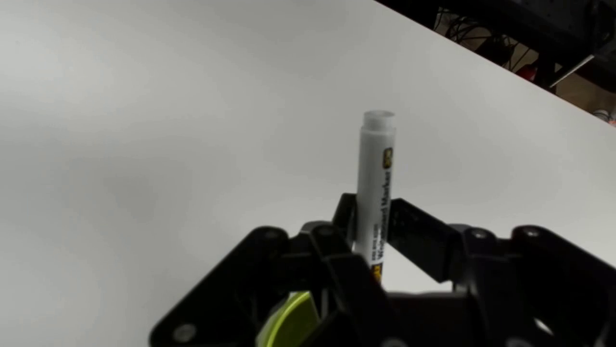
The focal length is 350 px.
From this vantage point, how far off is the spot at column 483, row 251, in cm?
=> Approx. 11.2 cm.
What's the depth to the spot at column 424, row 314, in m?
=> Approx. 0.090 m.
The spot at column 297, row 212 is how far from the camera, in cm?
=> Approx. 29.5 cm.
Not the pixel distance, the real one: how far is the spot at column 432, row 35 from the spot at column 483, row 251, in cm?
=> Approx. 36.8 cm.
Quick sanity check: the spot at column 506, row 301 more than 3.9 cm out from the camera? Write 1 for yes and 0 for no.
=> 1
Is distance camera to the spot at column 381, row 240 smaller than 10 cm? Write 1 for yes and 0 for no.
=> 0
